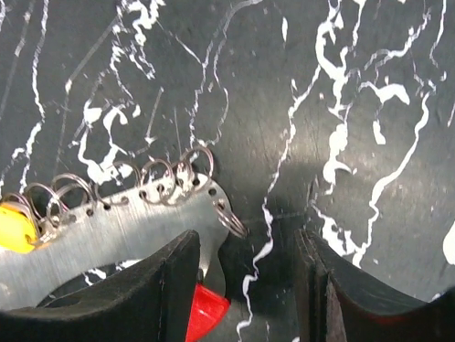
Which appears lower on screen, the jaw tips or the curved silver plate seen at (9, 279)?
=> the curved silver plate seen at (9, 279)
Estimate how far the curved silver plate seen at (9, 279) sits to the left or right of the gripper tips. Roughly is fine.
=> left by 0.13 metres
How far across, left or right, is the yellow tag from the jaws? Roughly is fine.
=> left by 0.12 metres
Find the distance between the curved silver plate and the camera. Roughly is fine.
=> about 0.19 metres
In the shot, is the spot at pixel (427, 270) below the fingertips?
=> yes
